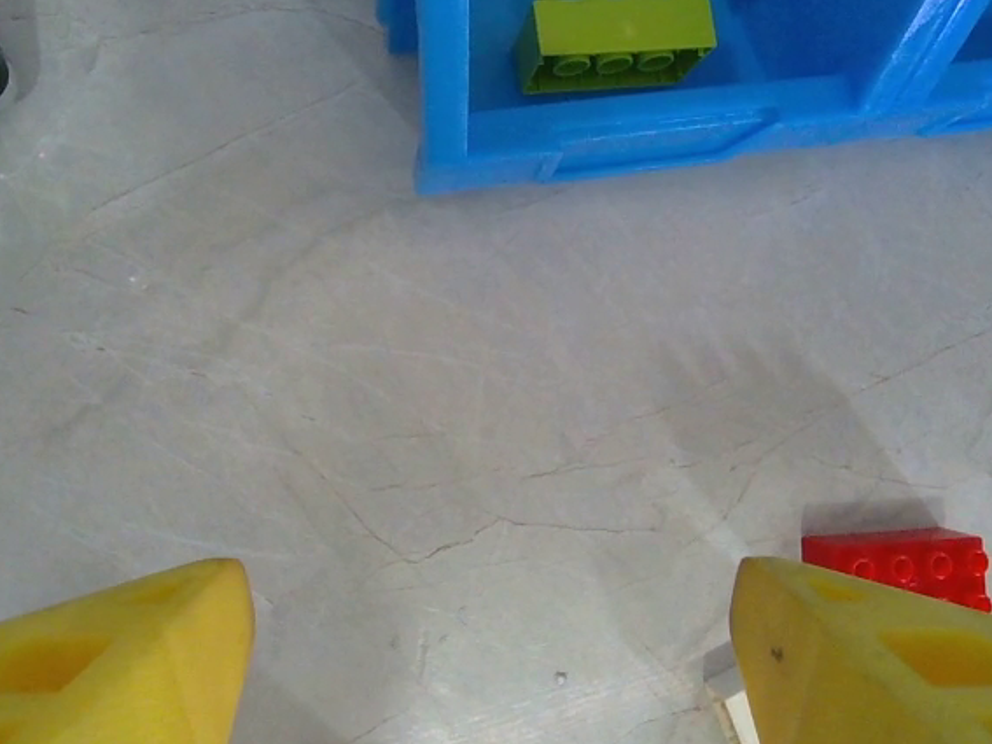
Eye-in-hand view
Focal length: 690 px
side shift to align with the glossy blue plastic tray at pixel (635,140):
4.7 cm to the right
the glossy blue plastic tray at pixel (635,140) forward separation from the jaw tips along the tool axis:
15.2 cm
vertical error from the gripper's centerline to the glossy blue plastic tray at pixel (635,140), wrist view:
3.3 cm up
